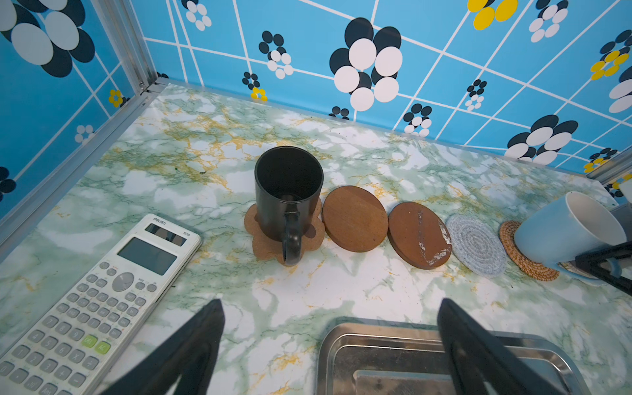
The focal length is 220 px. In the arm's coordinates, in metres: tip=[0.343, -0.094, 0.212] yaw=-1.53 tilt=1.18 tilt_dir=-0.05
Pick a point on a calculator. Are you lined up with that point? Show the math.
Calculator: at (84, 325)
Going straight down, the gripper lands at: (287, 356)
Gap right in the picture ≈ -0.195 m
Gap up in the picture ≈ 0.021 m
Picture right, in the arm's axes = (cos(yaw), sin(yaw)) = (cos(-1.53), sin(-1.53)) = (0.041, -0.999)
Picture up, in the arm's axes = (-sin(yaw), cos(yaw)) = (0.999, 0.041)
Move = gap right * picture right + gap up * picture up = -0.195 * (0.041, -0.999) + 0.021 * (0.999, 0.041) = (0.013, 0.196) m
Goal = tip + move = (0.343, -0.094) + (0.013, 0.196) = (0.356, 0.102) m
Length of the move = sqrt(0.013^2 + 0.196^2) = 0.196 m
Lined up (within 0.02 m)? 0.196 >= 0.02, so no
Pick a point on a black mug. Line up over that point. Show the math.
Black mug: at (288, 170)
Going straight down, the gripper lands at: (287, 356)
Gap right in the picture ≈ -0.025 m
Gap up in the picture ≈ 0.189 m
Picture right, in the arm's axes = (cos(yaw), sin(yaw)) = (cos(-1.53), sin(-1.53)) = (0.041, -0.999)
Picture up, in the arm's axes = (-sin(yaw), cos(yaw)) = (0.999, 0.041)
Move = gap right * picture right + gap up * picture up = -0.025 * (0.041, -0.999) + 0.189 * (0.999, 0.041) = (0.188, 0.033) m
Goal = tip + move = (0.343, -0.094) + (0.188, 0.033) = (0.531, -0.061) m
Length of the move = sqrt(0.188^2 + 0.033^2) = 0.191 m
Lined up before the move (within 0.02 m)? 0.191 >= 0.02, so no
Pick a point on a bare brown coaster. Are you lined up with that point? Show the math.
Bare brown coaster: at (418, 231)
Going straight down, the gripper lands at: (287, 356)
Gap right in the picture ≈ 0.195 m
Gap up in the picture ≈ 0.156 m
Picture right, in the arm's axes = (cos(yaw), sin(yaw)) = (cos(-1.53), sin(-1.53)) = (0.041, -0.999)
Picture up, in the arm's axes = (-sin(yaw), cos(yaw)) = (0.999, 0.041)
Move = gap right * picture right + gap up * picture up = 0.195 * (0.041, -0.999) + 0.156 * (0.999, 0.041) = (0.164, -0.188) m
Goal = tip + move = (0.343, -0.094) + (0.164, -0.188) = (0.507, -0.282) m
Length of the move = sqrt(0.164^2 + (-0.188)^2) = 0.249 m
Lined up (within 0.02 m)? 0.249 >= 0.02, so no
